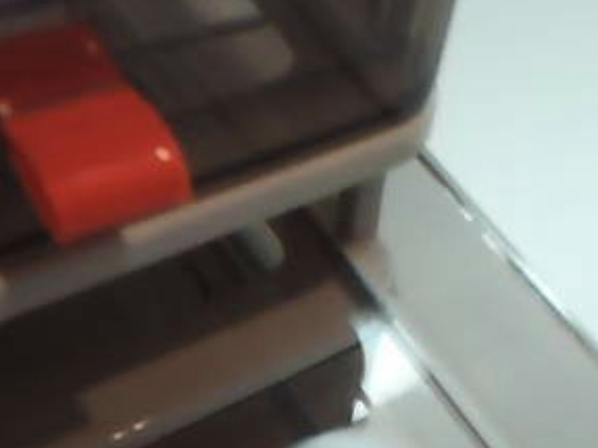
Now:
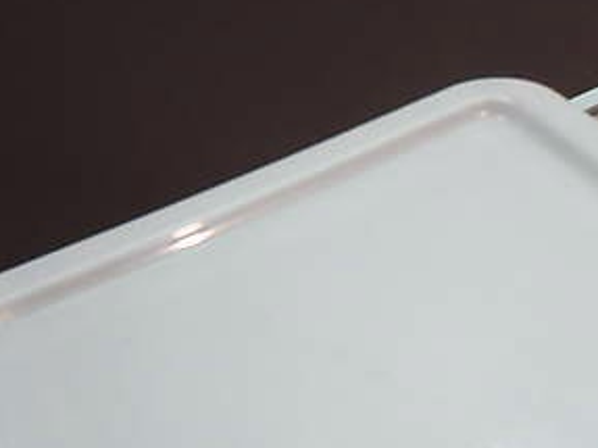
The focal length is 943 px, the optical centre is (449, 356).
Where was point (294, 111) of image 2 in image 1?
out of view
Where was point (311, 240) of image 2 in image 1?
out of view
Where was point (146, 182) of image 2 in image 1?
out of view
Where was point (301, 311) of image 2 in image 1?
out of view
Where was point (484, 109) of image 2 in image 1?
out of view
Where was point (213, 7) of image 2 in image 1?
out of view
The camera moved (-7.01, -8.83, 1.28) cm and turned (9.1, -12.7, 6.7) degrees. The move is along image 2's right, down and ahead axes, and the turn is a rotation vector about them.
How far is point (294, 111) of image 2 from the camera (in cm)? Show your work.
Match in image 1: out of view, so can't triangulate
Depth: about 33.8 cm
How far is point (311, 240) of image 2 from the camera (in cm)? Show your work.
Match in image 1: out of view, so can't triangulate
Depth: about 16.6 cm
